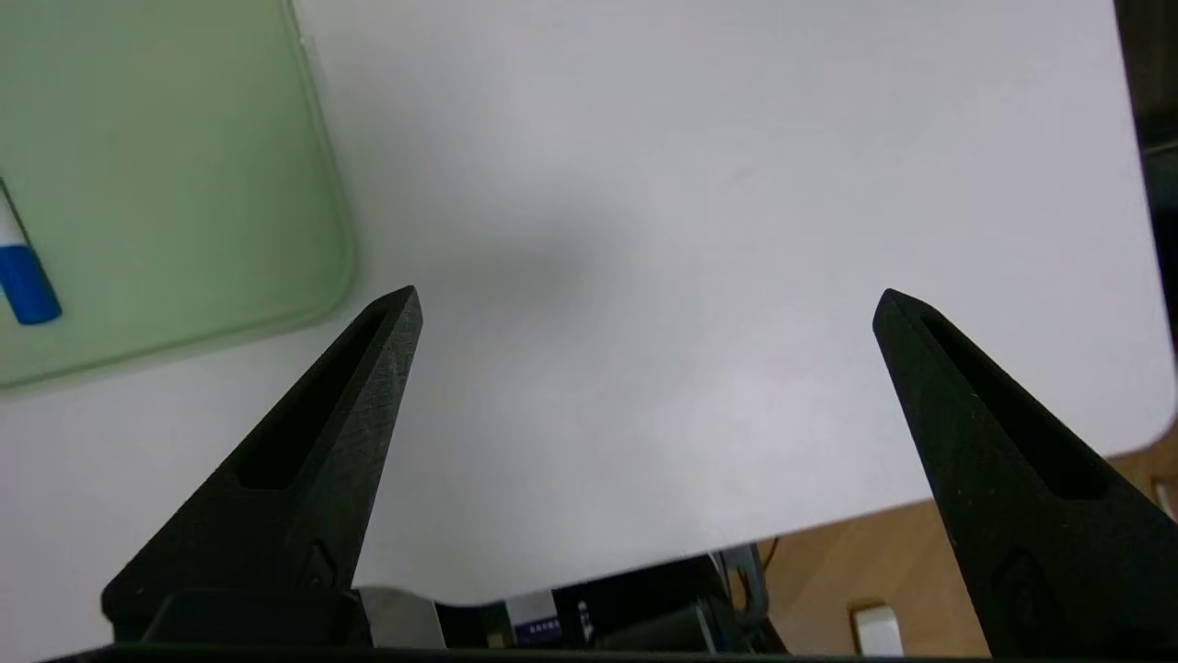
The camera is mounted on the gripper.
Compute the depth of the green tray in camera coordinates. ~30.4 cm.
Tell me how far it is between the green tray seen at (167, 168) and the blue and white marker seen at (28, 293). ~9.0 cm.
